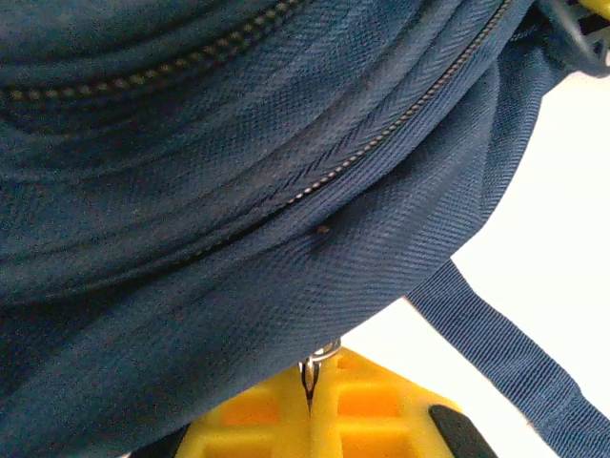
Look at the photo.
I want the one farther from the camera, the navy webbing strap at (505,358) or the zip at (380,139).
navy webbing strap

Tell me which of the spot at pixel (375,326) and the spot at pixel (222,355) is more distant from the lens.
spot at pixel (375,326)

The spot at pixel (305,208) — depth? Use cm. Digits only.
7.0

